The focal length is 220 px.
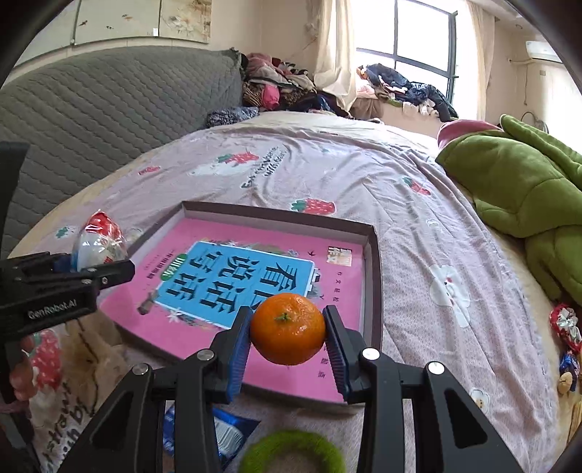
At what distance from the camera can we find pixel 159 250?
28.2 centimetres

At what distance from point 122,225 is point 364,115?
2.532 meters

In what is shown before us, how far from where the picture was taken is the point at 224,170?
0.480 m

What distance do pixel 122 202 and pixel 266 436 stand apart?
0.511 m

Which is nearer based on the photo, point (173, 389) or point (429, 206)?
point (173, 389)

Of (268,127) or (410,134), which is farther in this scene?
(410,134)

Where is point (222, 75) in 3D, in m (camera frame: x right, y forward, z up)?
(-0.449, 1.102, 1.218)

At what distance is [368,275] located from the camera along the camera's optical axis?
239 mm

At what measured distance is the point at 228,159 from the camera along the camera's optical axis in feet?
1.739

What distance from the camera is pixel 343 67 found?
5.348 feet

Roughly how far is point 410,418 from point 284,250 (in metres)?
0.233

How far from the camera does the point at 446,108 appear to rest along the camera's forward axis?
170.0 cm

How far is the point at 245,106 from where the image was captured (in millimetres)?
1417

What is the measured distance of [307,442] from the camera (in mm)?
108

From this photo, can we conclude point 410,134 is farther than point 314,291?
Yes

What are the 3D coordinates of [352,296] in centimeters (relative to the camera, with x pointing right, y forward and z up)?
(6.6, 22.5, -4.4)

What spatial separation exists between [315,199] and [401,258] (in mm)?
186

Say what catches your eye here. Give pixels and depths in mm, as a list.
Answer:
- tray [373,255]: 250 mm
- orange [287,329]: 97 mm
